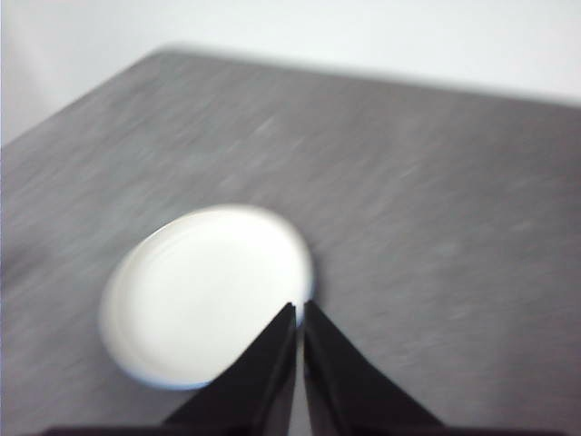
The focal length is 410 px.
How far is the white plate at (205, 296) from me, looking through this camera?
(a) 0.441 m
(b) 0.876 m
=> a
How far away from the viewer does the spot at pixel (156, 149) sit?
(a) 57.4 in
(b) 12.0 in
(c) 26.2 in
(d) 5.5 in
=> c
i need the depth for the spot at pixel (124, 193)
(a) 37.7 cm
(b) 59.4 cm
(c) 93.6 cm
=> b
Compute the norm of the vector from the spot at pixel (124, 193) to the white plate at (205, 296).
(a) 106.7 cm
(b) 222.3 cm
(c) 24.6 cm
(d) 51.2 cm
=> c
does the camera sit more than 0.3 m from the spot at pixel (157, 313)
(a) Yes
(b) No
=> a
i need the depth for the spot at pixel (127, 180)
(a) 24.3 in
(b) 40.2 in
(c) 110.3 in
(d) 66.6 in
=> a
